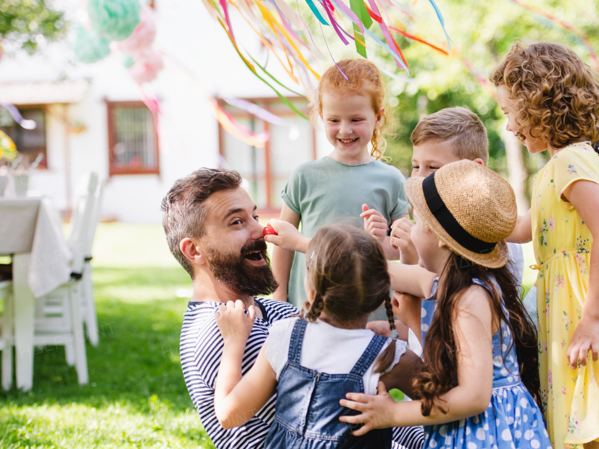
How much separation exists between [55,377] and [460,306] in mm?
2983

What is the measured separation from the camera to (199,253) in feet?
5.25

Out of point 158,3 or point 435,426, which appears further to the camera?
point 158,3

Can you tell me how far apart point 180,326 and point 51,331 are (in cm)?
114

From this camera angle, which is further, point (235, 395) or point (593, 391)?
point (593, 391)

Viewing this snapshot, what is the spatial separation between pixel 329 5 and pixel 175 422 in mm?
1998

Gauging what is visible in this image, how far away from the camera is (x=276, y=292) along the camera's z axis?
86.8 inches

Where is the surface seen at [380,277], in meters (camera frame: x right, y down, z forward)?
(0.17, 0.11, 1.26)

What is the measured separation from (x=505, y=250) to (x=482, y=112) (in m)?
13.2

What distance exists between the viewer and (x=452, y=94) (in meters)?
15.5

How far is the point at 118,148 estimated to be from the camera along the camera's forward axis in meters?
14.5

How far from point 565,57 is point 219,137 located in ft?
42.0

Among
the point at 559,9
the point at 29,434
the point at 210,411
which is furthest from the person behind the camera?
the point at 559,9

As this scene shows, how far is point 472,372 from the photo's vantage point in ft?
4.11

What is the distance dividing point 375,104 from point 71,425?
198 centimetres

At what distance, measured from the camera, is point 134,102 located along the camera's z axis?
14.1 m

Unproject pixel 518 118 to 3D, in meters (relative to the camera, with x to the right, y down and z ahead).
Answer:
(0.64, -0.31, 1.70)

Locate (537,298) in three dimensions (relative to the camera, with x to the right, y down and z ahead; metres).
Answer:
(0.70, 0.22, 1.72)

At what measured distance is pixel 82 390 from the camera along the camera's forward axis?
3.29 metres

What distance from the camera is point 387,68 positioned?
12.9m

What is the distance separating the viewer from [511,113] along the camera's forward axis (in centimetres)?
173

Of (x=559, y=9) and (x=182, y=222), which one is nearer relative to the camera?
(x=182, y=222)

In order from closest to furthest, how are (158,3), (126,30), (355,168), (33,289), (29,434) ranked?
(355,168), (29,434), (33,289), (126,30), (158,3)
